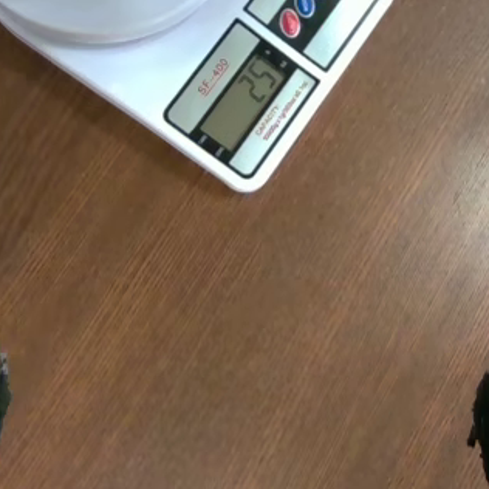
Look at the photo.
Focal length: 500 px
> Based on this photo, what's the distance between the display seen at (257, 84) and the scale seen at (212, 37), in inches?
1.3 in
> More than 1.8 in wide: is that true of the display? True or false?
false
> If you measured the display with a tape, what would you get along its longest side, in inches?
2.0 in
